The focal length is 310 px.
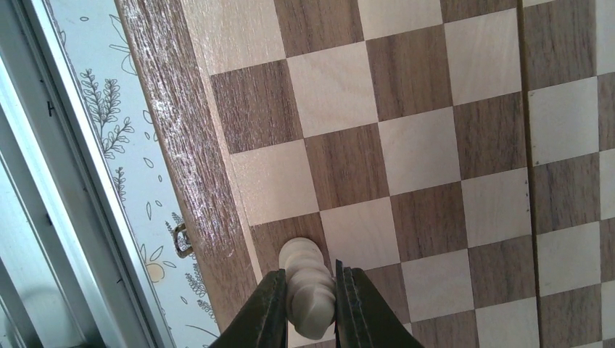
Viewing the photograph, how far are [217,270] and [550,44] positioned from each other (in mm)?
160

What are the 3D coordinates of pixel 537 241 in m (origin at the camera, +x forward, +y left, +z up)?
(0.134, -0.100, -0.028)

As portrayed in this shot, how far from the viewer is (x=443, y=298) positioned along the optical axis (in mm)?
139

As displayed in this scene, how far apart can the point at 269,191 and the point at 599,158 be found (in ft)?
0.450

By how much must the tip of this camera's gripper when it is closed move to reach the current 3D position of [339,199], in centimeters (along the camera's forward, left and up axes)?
(3.3, -1.0, 2.5)

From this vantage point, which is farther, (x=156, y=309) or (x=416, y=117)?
(x=156, y=309)

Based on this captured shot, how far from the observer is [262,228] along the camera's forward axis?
130 millimetres

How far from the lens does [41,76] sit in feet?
0.478

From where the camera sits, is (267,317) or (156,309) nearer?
(267,317)

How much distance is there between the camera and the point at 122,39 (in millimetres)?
135

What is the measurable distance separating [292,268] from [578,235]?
0.129m

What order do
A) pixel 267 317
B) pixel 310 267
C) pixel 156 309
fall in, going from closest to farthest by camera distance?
pixel 267 317, pixel 310 267, pixel 156 309

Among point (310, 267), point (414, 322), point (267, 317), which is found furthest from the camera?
point (414, 322)

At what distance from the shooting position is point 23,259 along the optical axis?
15.1 cm

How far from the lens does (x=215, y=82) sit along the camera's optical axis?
11.7cm

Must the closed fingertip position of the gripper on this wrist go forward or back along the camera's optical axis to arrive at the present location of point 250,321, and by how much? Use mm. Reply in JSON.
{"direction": "back", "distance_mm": 33}

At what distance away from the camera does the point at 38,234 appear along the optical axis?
150 millimetres

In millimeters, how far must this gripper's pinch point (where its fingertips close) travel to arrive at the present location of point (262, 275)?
46

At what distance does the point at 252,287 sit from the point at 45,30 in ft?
0.472

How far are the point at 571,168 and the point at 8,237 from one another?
0.840 feet

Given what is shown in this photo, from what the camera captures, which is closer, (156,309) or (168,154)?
(168,154)

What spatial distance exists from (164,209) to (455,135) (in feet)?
0.446

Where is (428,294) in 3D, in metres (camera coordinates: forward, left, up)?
(0.138, -0.054, -0.053)

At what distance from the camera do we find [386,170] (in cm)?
12.6

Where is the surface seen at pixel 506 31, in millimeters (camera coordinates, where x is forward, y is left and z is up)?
(116, -74, 55)

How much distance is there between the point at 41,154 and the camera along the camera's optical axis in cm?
14.1

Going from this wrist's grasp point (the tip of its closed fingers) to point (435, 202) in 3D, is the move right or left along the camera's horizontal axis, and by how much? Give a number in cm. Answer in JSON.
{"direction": "right", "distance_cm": 5.1}
